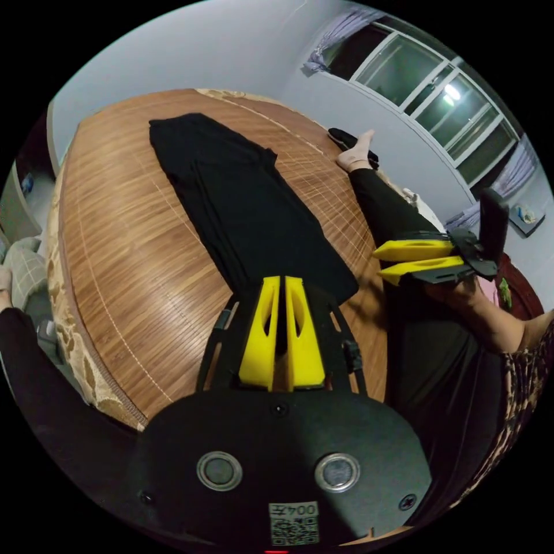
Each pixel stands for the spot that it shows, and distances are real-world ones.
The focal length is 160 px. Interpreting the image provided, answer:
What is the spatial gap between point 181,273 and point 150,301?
50 millimetres

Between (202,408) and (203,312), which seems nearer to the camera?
(202,408)

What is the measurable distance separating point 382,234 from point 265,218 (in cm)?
33.4

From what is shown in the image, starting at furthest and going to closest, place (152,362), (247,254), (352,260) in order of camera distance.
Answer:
(352,260), (247,254), (152,362)

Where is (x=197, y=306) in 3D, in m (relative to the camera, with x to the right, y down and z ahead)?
(-0.093, 0.027, 0.172)

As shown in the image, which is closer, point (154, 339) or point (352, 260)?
point (154, 339)

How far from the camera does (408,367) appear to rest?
0.222 meters

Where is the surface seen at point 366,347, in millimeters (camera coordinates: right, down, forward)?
(159, 117, 256)

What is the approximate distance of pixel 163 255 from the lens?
6.85 inches

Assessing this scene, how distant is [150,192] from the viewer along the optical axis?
0.642 ft

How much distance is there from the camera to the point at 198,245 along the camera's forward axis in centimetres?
20.0

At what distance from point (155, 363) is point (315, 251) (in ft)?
0.904

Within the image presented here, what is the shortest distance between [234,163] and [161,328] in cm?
33.6

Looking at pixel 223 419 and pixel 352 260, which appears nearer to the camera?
pixel 223 419

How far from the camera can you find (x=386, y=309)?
1.054 feet

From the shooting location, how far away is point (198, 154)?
0.852 feet

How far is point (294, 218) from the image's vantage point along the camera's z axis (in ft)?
0.916

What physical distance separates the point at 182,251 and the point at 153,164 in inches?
9.46

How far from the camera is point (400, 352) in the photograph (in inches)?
9.86

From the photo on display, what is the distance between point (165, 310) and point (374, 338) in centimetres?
34.1

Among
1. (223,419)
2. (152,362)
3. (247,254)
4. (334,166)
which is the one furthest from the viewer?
(334,166)

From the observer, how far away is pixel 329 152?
23.84 inches

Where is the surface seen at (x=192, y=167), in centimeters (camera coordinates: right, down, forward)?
(-16.5, -22.1, 24.0)
